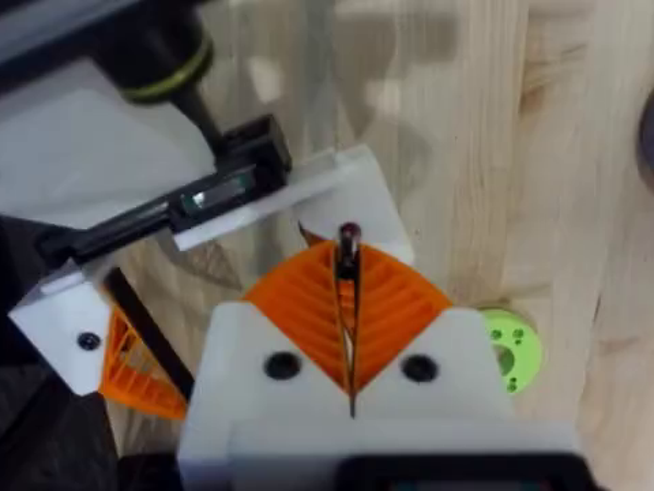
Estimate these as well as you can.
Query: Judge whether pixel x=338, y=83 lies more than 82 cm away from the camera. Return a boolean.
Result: False
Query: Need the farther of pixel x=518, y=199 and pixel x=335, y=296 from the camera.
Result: Pixel x=518, y=199
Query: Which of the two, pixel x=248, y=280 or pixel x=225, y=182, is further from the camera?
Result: Pixel x=248, y=280
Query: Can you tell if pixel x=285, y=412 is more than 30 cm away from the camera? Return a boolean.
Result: False
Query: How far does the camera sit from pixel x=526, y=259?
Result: 41.9 cm
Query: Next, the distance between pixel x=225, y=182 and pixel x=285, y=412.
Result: 9.5 cm
